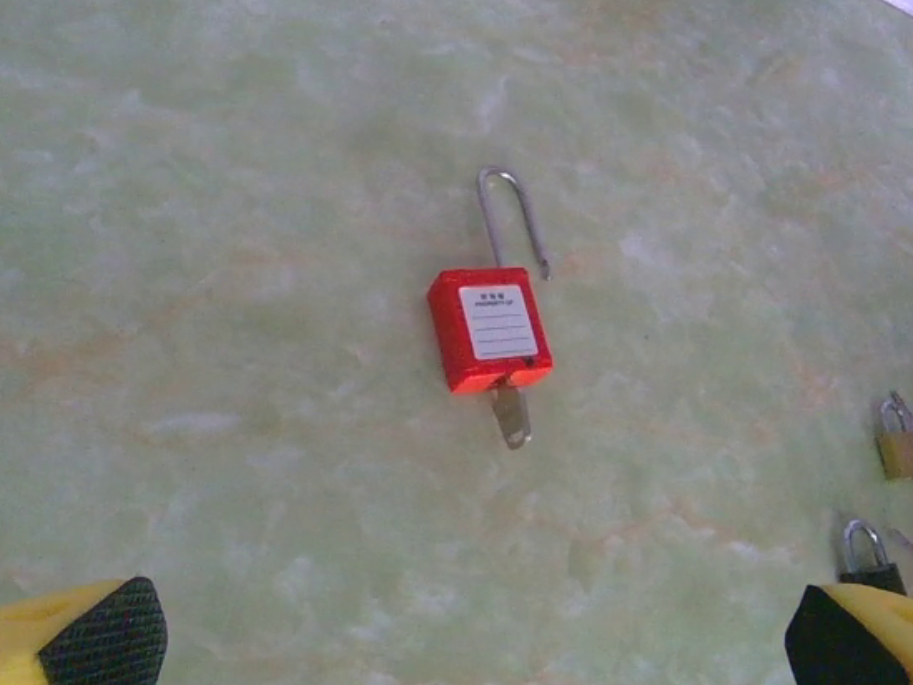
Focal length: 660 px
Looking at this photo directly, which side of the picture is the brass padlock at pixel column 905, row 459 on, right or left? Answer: Right
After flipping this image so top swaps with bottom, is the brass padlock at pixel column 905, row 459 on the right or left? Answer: Right
